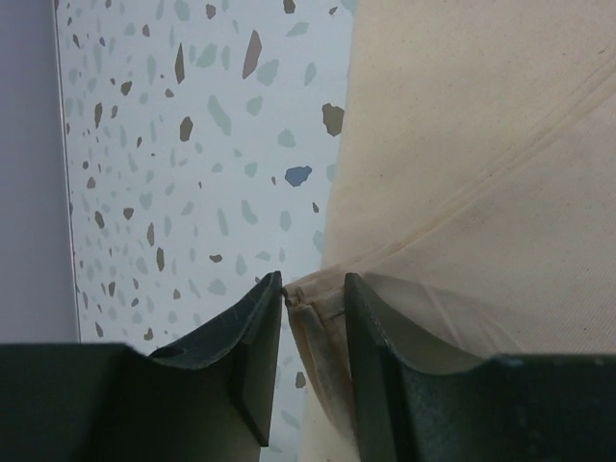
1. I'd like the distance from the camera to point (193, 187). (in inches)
10.8 inches.
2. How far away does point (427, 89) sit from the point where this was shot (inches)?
6.2 inches.
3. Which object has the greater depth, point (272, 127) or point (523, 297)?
Point (272, 127).
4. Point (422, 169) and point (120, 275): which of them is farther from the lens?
Point (120, 275).
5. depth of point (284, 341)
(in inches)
9.4 inches.
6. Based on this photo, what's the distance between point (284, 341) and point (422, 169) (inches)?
5.6 inches.
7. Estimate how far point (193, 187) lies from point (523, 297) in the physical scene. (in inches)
8.8 inches.
